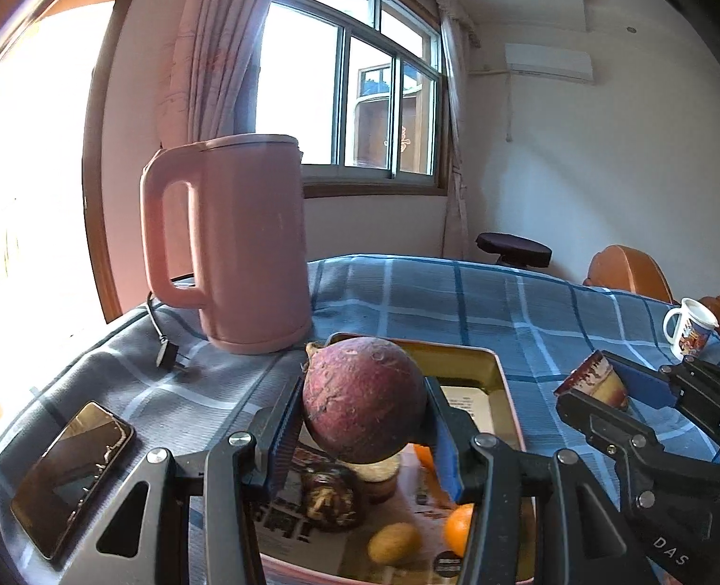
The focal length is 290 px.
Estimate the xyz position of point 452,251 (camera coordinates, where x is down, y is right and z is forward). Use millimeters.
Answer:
(-371, 818, 2484)

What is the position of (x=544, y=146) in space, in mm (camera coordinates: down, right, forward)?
(-1280, 1577, 1893)

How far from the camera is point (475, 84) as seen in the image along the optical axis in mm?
2037

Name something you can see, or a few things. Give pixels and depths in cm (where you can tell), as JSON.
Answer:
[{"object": "round purple-red fruit", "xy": [357, 384], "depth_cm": 8.7}, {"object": "small brown fruit", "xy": [393, 542], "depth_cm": 10.4}, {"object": "gold metal tray", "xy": [506, 404], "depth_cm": 17.8}, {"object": "tall pink kettle", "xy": [249, 248], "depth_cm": 26.8}, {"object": "printed mug", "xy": [690, 326]}, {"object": "dark wrinkled fruit", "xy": [329, 495], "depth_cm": 11.8}]

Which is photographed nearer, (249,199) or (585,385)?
(585,385)

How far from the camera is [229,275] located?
0.269 metres

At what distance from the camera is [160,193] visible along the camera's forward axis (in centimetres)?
20.8

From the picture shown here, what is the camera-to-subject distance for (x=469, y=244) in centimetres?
254.5

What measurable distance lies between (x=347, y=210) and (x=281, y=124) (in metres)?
0.557

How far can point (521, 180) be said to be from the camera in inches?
84.15

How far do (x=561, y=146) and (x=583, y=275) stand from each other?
1144 mm

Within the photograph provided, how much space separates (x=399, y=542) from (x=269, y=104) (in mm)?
1367

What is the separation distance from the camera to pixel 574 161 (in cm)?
176.4

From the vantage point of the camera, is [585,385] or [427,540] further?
[427,540]

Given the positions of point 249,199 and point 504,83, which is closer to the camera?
point 249,199

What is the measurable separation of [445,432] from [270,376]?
0.207m

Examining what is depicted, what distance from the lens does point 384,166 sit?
5.908ft

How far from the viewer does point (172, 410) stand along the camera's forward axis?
0.199 m
